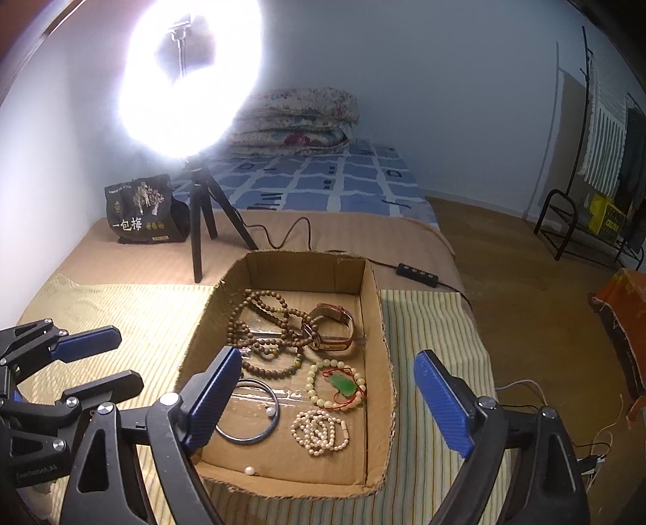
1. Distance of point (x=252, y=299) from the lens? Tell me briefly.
0.293 metres from the camera.
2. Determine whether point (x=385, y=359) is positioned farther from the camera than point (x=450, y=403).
Yes.
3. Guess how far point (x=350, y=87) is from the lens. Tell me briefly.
Looks like 1.150 metres.
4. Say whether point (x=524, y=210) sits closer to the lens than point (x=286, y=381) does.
No.
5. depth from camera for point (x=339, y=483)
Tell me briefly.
Somewhere near 0.162 metres.
